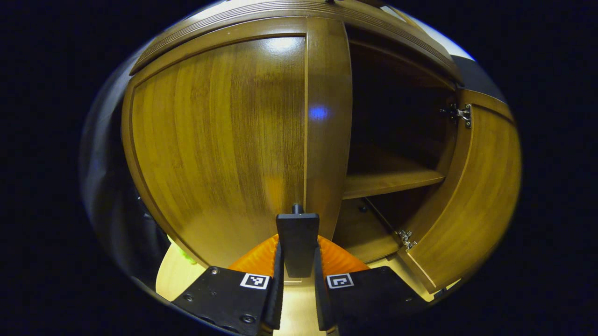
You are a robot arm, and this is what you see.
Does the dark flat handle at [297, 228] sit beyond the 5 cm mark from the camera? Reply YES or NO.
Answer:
YES
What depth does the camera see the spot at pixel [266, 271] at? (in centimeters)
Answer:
7 cm
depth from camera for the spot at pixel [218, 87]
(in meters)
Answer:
0.08 m
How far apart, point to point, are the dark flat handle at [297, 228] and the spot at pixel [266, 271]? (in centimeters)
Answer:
4 cm
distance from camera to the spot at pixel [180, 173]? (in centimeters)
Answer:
11 cm
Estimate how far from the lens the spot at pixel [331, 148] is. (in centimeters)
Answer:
10 cm
